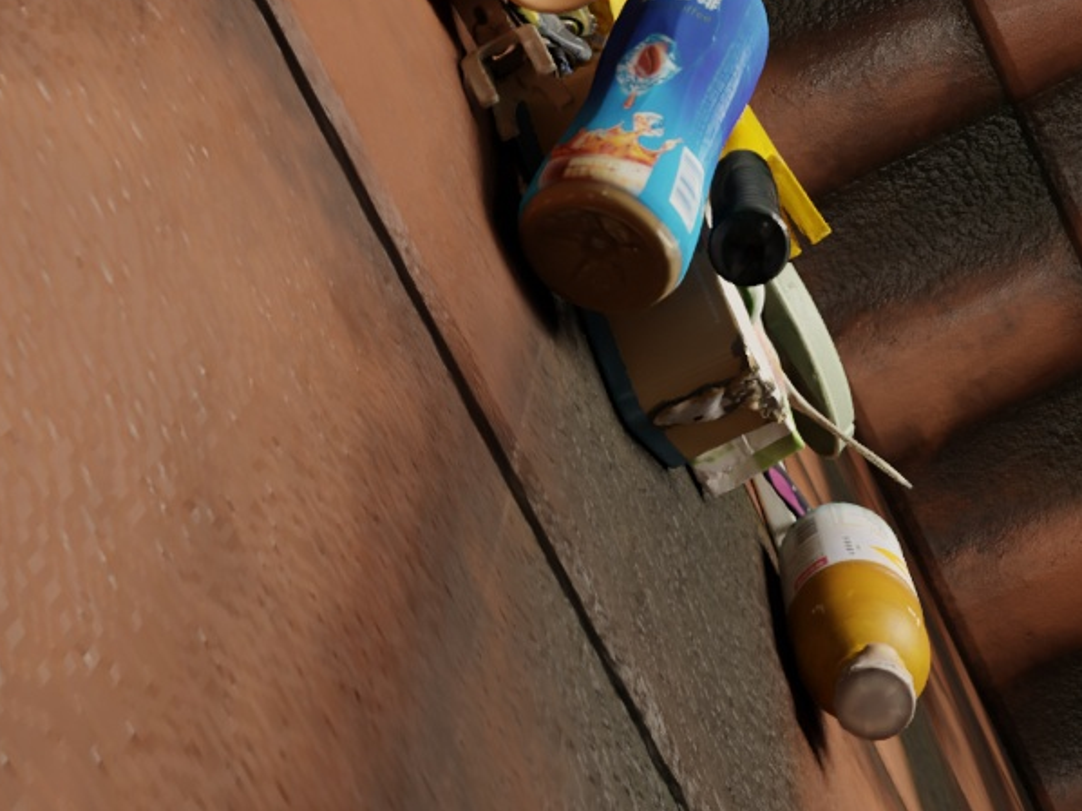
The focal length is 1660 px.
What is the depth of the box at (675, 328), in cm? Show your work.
Opposite edges: (526, 92), (752, 475)
True size ≈ 19.3 cm
Apparent size = √((752 - 526)² + (475 - 92)²) = 445 px
Depth = focal length × true size / apparent size = 1660 × 19.3 / 445 = 72.0 cm
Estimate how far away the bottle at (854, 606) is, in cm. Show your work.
Opposite edges: (824, 504), (885, 740)
True size ≈ 12.2 cm
Apparent size = √((885 - 824)² + (740 - 504)²) = 244 px
Depth = focal length × true size / apparent size = 1660 × 12.2 / 244 = 83.0 cm
